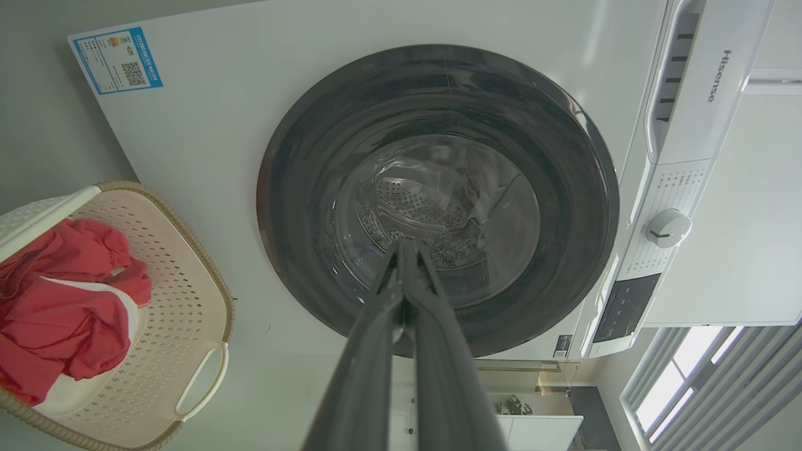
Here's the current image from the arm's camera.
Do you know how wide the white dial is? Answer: Roughly 4.7 centimeters
